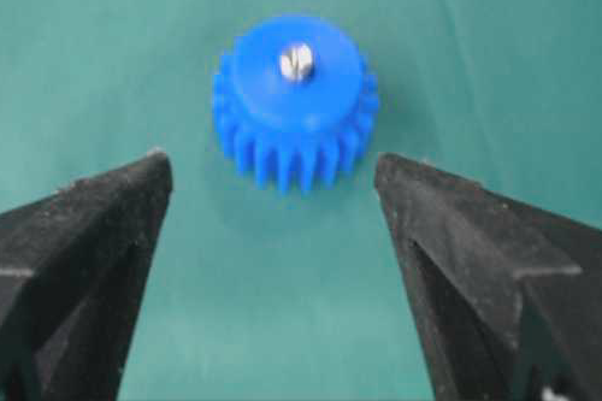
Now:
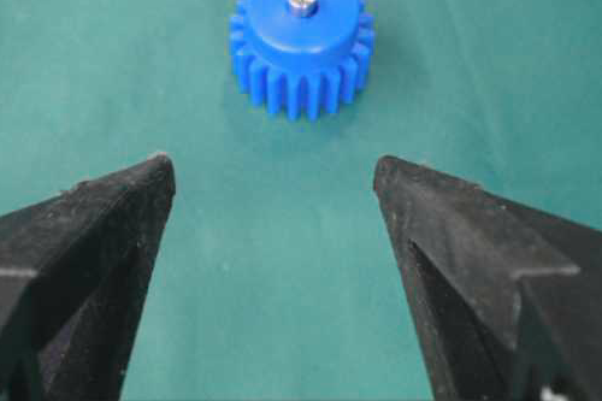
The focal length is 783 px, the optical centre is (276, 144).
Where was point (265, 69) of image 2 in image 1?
[252, 136]
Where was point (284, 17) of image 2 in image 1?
[276, 81]
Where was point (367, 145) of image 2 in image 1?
[369, 223]
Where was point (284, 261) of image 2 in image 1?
[273, 367]
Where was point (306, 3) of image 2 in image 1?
[301, 65]
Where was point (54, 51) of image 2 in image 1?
[8, 105]
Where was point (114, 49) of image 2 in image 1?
[78, 104]
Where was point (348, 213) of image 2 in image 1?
[347, 307]
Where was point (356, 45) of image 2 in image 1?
[358, 112]
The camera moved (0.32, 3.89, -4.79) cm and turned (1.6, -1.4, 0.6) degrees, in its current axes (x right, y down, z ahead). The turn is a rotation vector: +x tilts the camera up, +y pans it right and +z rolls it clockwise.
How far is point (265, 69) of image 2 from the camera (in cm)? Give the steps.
In image 1: (252, 136)
Lens distortion: small
Without the rotation = (252, 136) rotated by (-1.6, 1.4, -0.6) degrees = (271, 158)
Parallax in y = 158 − 69 = 89 px
Pixels from centre = 158 − 144 = 14 px
Depth = (focal length × move down − pixels from centre × move ahead) / parallax = (783 × 3.89 − 14 × (-4.79)) / 89 = (3045.87 − (-67.06)) / 89 = 3112.93 / 89 = 35.0 cm
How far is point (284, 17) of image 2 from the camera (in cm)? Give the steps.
In image 1: (276, 81)
Lens distortion: small
Without the rotation = (276, 81) rotated by (-1.6, 1.4, -0.6) degrees = (295, 103)
Parallax in y = 103 − 17 = 86 px
Pixels from centre = 103 − 144 = -41 px
Depth = (focal length × move down − pixels from centre × move ahead) / parallax = (783 × 3.89 − (-41) × (-4.79)) / 86 = (3045.87 − 196.39) / 86 = 2849.48 / 86 = 33.1 cm
